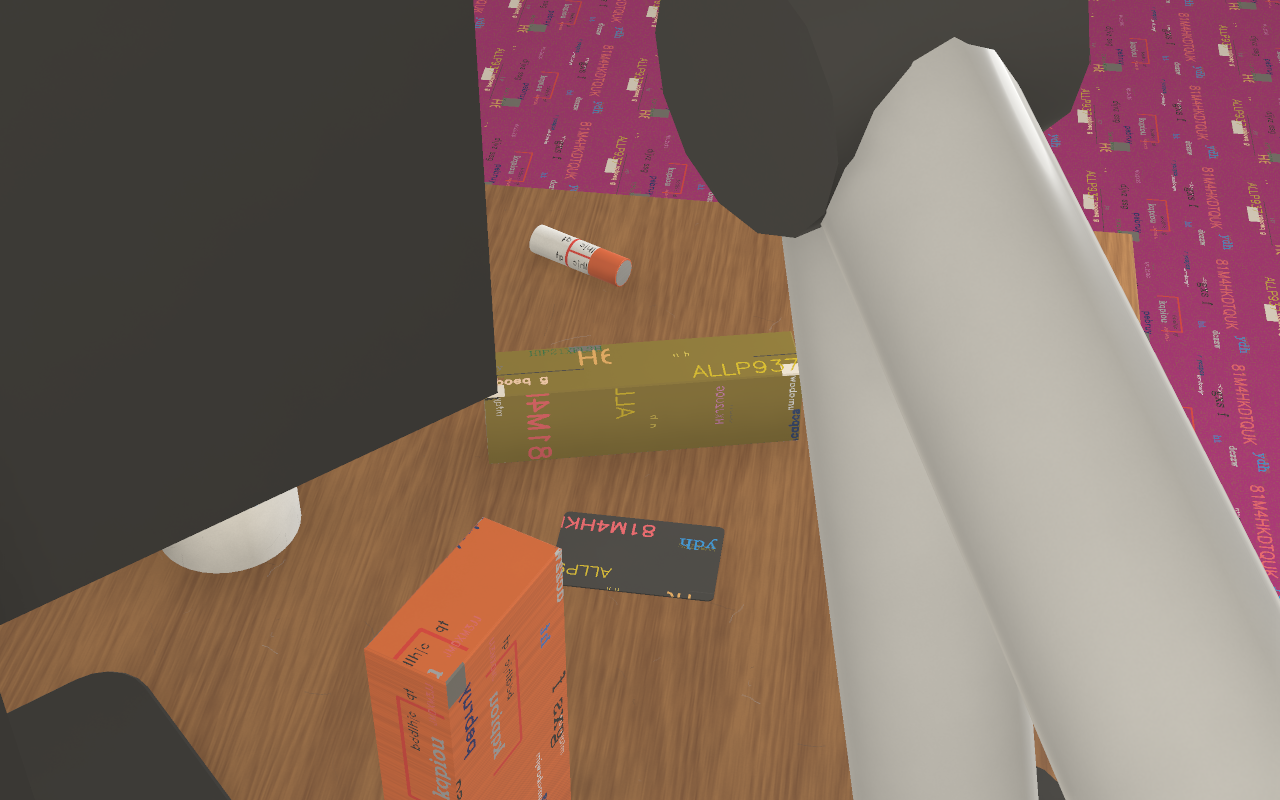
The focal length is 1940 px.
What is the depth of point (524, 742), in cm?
79.8
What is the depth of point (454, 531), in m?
1.026
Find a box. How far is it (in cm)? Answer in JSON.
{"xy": [644, 397], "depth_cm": 104.7}
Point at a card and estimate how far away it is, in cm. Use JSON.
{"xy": [640, 556], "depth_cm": 101.1}
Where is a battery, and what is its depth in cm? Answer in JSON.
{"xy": [580, 255], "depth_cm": 118.8}
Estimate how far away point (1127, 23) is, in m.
3.072
